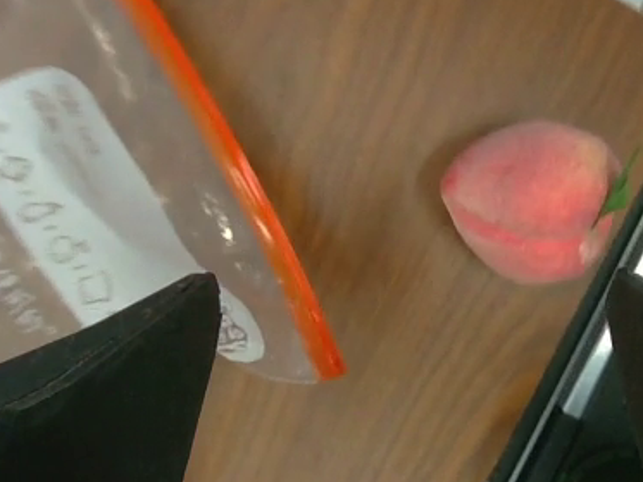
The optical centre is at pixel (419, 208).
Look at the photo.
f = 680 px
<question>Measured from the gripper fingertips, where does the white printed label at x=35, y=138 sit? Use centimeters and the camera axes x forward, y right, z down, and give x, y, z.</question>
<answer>(17.1, -18.1, -5.1)</answer>
